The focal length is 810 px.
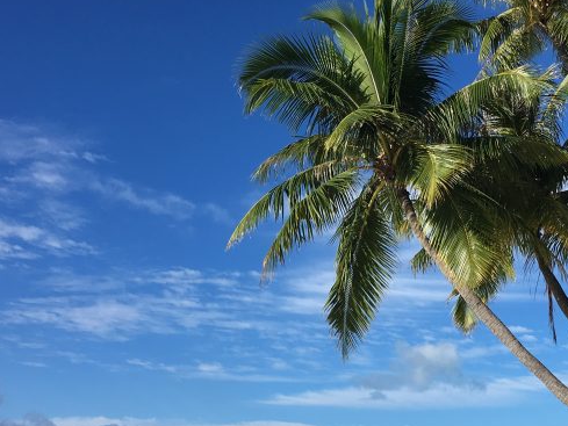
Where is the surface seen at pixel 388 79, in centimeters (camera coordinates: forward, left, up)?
(1321, -172, 218)

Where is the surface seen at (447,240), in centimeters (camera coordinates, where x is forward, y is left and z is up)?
(1287, -264, -45)

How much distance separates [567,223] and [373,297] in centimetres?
358

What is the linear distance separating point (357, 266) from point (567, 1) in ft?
23.4

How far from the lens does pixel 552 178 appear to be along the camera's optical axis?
47.0 feet

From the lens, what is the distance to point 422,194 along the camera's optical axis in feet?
40.1

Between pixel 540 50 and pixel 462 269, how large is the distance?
6.09 metres

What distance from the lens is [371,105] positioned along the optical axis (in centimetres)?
1265

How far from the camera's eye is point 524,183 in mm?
13600

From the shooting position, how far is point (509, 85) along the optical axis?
12.1 m

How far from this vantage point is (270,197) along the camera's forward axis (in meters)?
13.4

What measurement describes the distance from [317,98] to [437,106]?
1.99 metres

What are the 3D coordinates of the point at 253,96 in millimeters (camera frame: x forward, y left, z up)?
(13769, 481, 1944)

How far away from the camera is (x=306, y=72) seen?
45.1 ft

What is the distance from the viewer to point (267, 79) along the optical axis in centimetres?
1371

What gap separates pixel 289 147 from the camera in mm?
13729

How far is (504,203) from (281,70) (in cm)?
441

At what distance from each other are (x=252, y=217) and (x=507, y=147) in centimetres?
429
